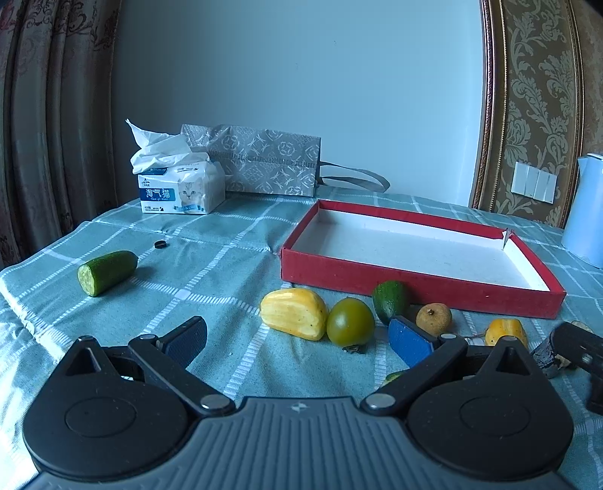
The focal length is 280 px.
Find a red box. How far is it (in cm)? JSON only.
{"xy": [346, 247], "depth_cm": 34.7}
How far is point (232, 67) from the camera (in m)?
0.719
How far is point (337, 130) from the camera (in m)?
0.748
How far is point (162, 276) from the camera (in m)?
0.269
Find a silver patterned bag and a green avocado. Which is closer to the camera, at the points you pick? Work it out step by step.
Silver patterned bag: at (264, 160), depth ≈ 52.2 cm
Green avocado: at (390, 300), depth ≈ 21.5 cm
Comparison: 21.5 < 52.2
Closer: green avocado
